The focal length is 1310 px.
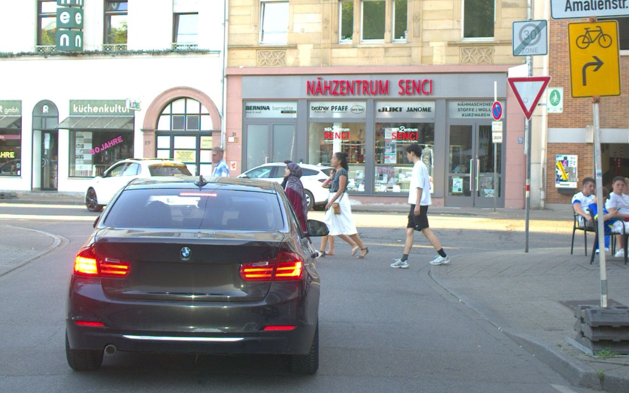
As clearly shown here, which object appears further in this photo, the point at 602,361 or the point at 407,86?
the point at 407,86

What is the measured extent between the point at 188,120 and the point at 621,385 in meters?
37.4

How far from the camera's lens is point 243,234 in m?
8.76

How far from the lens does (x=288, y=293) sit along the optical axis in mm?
8579

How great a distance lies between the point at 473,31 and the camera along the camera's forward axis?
43.0 metres

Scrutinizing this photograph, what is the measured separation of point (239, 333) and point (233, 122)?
37607mm

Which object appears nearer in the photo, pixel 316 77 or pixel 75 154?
pixel 316 77

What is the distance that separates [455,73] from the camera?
43.0 m

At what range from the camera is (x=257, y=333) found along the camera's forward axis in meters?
8.44

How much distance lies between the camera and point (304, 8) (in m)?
44.9

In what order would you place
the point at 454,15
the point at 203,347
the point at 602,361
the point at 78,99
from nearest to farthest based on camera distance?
the point at 203,347 < the point at 602,361 < the point at 454,15 < the point at 78,99

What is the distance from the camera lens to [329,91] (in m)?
44.5

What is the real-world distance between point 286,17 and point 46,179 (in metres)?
10.8

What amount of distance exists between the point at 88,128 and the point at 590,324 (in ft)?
121

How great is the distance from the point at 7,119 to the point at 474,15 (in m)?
17.7

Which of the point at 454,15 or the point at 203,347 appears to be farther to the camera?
the point at 454,15

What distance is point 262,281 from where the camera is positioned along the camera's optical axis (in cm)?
859

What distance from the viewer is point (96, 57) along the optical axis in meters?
47.8

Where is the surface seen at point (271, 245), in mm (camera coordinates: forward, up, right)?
(8661, -320, -285)

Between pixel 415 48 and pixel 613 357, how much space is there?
3371 cm

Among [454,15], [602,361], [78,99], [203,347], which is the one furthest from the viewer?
[78,99]

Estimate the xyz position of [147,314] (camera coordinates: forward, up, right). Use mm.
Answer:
(8466, -760, -1079)

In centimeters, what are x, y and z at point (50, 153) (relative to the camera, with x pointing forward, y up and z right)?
(4909, 159, -992)
